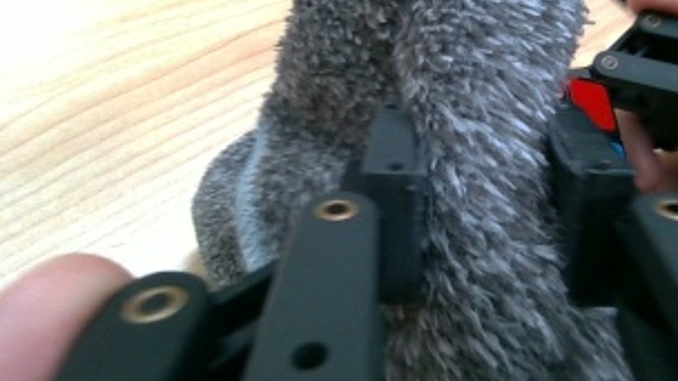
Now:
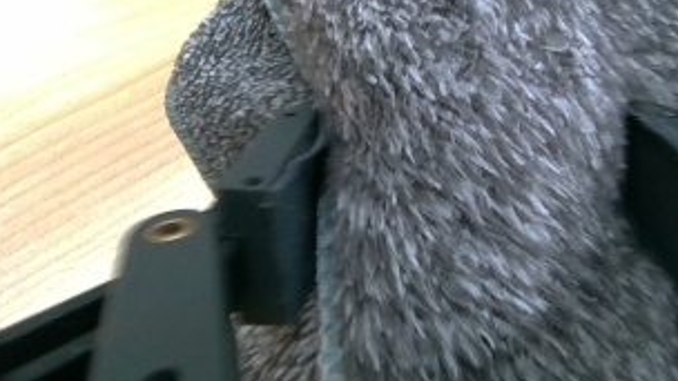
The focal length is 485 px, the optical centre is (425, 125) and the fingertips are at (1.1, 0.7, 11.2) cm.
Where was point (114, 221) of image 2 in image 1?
[162, 201]
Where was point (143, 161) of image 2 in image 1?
[188, 145]
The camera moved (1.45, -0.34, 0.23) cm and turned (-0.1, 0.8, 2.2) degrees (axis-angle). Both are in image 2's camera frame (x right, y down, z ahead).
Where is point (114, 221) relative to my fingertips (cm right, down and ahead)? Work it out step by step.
Match in image 1: (162, 201)
Lens distortion: small
With the camera's turn undone = (162, 201) rotated by (0.1, -0.8, -2.2) degrees = (156, 211)
Disparity in x = 156 − 114 = 42 px
Pixels from centre = 156 − 425 = -269 px
Depth = (focal length × move right − pixels from centre × move ahead) / disparity = (485 × 1.45 − (-269) × 0.23) / 42 = (703.25 − (-61.87)) / 42 = 765.12 / 42 = 18.2 cm
Right of the camera = (x − centre x) × depth / focal length = (114 − 425) × 18.2 / 485 = -11.7 cm
Down from the camera = (y − centre y) × depth / focal length = (221 − 125) × 18.2 / 485 = 3.6 cm
Offset = (right, down, depth) − fingertips = (-11.7, 3.6, 18.2) − (1.1, 0.7, 11.2) = (-12.8, 2.9, 7.0) cm
Between the fingers? no
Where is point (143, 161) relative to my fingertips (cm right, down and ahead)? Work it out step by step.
Match in image 1: (188, 145)
Lens distortion: small
With the camera's turn undone = (188, 145) rotated by (0.1, -0.8, -2.2) degrees = (181, 154)
Disparity in x = 181 − 143 = 38 px
Pixels from centre = 181 − 425 = -244 px
Depth = (focal length × move right − pixels from centre × move ahead) / disparity = (485 × 1.45 − (-244) × 0.23) / 38 = (703.25 − (-56.12)) / 38 = 759.37 / 38 = 20.0 cm
Right of the camera = (x − centre x) × depth / focal length = (143 − 425) × 20.0 / 485 = -11.6 cm
Down from the camera = (y − centre y) × depth / focal length = (161 − 125) × 20.0 / 485 = 1.5 cm
Offset = (right, down, depth) − fingertips = (-11.6, 1.5, 20.0) − (1.1, 0.7, 11.2) = (-12.7, 0.8, 8.8) cm
Between the fingers? no
